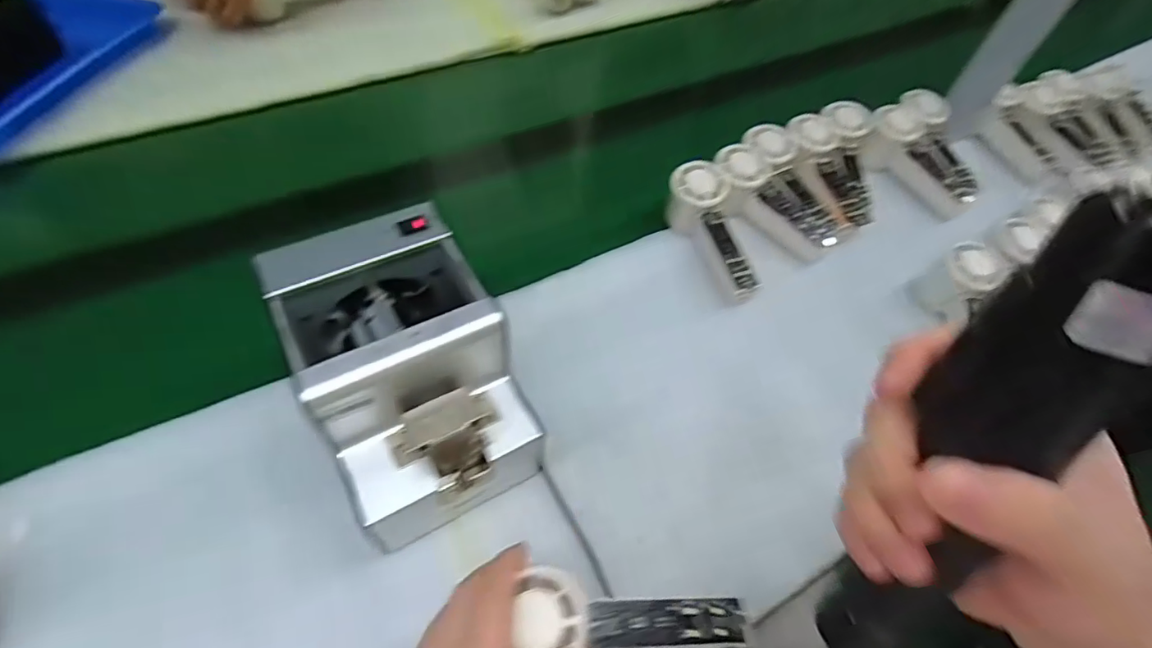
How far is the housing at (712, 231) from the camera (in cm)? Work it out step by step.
Edges: (688, 161), (730, 303)
Real size: about 14.8 cm
Apparent size = sqrt((730 - 688)^2 + (303 - 161)^2) = 148 px
Focal length: about 540 px
Distance from the camera = focal length * real size / apparent size = 540 * 14.8 / 148 = 54.0 cm
